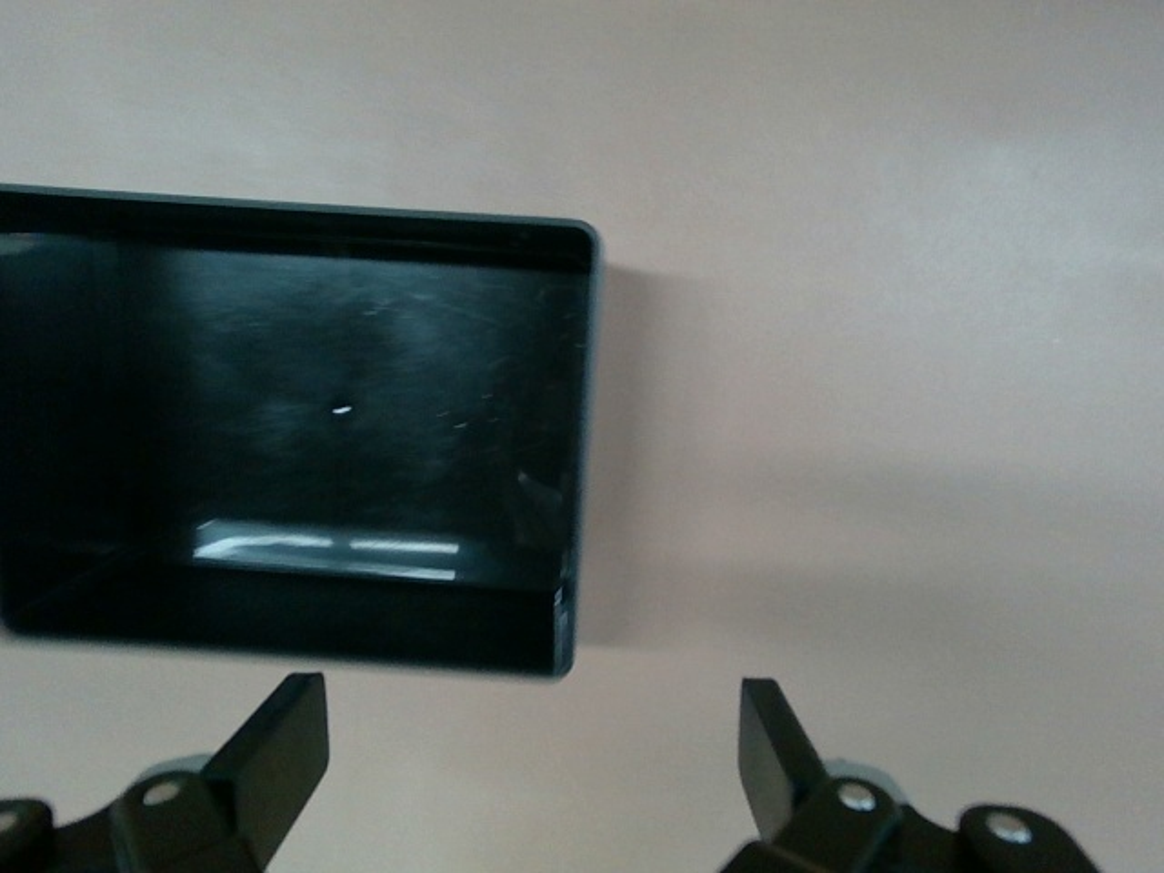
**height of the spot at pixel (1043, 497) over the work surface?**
The spot at pixel (1043, 497) is 0 inches above the work surface.

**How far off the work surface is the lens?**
The lens's height over the work surface is 18 inches.

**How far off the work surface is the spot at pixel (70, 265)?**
The spot at pixel (70, 265) is 1 inch above the work surface.

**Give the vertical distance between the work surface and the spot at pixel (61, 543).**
Measured up from the work surface, the spot at pixel (61, 543) is at 2 inches.

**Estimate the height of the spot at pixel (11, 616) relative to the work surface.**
Measured up from the work surface, the spot at pixel (11, 616) is at 4 inches.

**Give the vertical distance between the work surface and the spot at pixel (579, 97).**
Relative to the work surface, the height of the spot at pixel (579, 97) is 0 inches.

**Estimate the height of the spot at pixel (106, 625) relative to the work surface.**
Measured up from the work surface, the spot at pixel (106, 625) is at 3 inches.

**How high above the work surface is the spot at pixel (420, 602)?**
The spot at pixel (420, 602) is 1 inch above the work surface.

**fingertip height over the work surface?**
The tool tip's height over the work surface is 12 inches.

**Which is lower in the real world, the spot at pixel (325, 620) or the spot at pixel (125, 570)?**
Of the spot at pixel (325, 620) and the spot at pixel (125, 570), the spot at pixel (125, 570) is lower.

